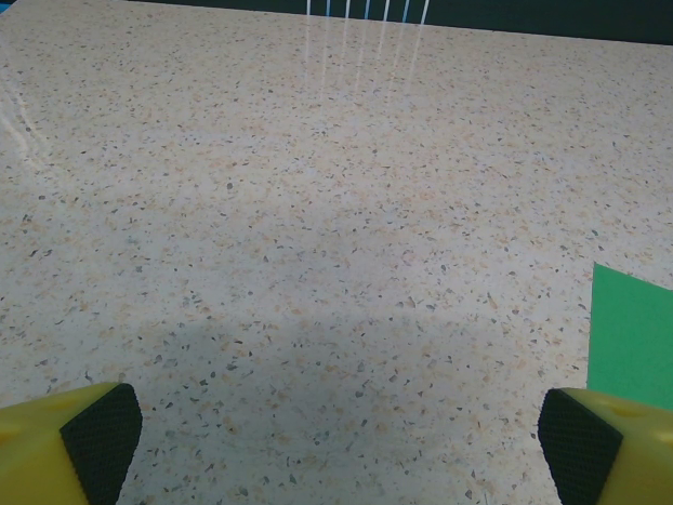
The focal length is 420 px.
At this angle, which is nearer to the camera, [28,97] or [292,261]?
[292,261]

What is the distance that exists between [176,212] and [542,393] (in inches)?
7.74

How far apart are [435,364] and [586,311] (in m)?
0.086

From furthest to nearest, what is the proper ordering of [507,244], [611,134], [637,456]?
[611,134], [507,244], [637,456]

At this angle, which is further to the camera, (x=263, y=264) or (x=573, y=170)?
(x=573, y=170)

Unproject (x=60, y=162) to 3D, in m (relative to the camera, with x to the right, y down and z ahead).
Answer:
(-0.161, -0.052, 0.242)

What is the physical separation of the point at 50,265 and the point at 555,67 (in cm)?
41.1

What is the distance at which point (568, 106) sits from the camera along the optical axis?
33.0 cm

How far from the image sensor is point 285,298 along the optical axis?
19.6cm

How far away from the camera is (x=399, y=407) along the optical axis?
0.553 ft

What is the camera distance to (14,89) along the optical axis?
0.285 meters

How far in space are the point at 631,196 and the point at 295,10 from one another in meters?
0.327

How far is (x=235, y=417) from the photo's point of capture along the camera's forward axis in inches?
6.32

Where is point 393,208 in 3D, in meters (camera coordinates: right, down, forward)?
(0.032, -0.025, 0.241)

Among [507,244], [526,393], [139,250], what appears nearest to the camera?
[526,393]

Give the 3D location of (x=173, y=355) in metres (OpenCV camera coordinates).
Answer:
(-0.068, 0.043, 0.174)

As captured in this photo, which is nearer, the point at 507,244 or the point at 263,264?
the point at 263,264

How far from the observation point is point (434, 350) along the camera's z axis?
18.6cm

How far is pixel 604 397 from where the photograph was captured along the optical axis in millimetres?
83

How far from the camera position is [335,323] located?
19.0 cm

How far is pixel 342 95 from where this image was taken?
31.2cm

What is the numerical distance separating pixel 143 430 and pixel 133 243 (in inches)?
3.69

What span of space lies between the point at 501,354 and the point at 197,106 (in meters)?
0.246
